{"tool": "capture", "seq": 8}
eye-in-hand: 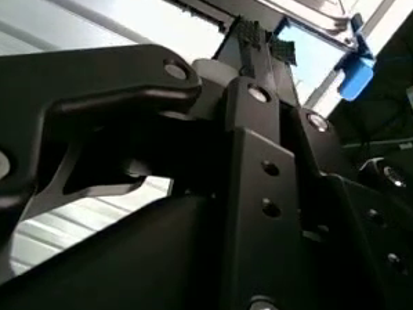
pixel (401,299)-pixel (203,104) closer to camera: pixel (401,299)
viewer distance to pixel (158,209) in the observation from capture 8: 0.086 meters
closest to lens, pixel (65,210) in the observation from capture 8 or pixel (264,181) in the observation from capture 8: pixel (264,181) in the observation from capture 8
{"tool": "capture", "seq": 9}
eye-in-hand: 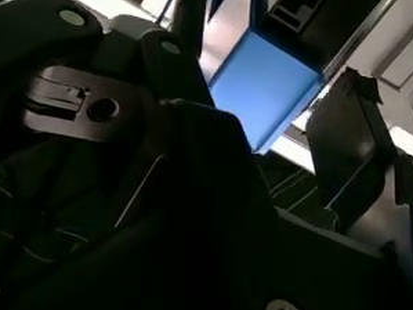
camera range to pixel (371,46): 0.277 meters
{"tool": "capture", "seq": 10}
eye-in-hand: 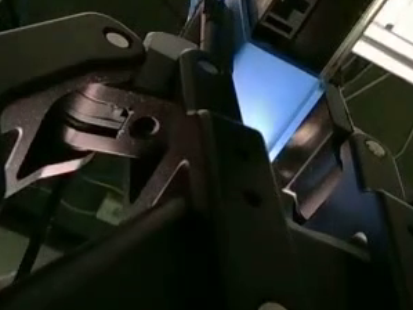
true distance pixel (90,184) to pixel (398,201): 1.648 meters
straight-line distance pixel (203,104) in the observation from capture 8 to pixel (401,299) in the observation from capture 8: 0.057 meters
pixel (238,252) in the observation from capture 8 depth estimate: 0.074 meters
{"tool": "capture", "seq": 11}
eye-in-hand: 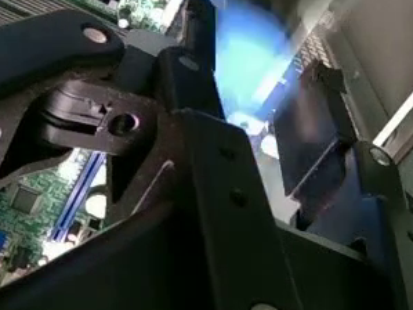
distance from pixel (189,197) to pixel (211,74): 0.042 meters
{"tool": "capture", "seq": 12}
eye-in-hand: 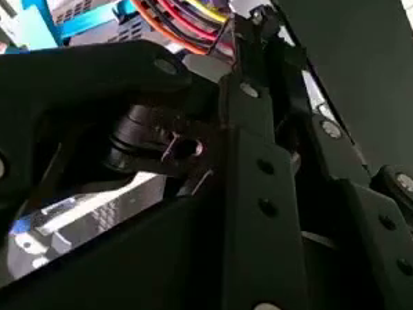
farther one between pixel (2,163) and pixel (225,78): pixel (225,78)
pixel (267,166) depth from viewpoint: 0.094 meters
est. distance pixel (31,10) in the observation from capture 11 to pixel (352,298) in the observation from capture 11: 0.277 meters
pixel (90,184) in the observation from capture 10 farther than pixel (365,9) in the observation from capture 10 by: 1.577 meters
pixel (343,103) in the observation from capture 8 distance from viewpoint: 1.359 meters
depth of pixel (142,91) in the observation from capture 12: 0.102 meters
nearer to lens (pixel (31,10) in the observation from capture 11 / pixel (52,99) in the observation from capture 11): pixel (52,99) in the observation from capture 11
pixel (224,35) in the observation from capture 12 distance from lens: 0.158 meters
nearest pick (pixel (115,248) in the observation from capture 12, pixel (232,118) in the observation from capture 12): pixel (115,248) in the observation from capture 12
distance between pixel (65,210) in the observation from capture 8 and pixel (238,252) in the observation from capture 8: 0.447 meters
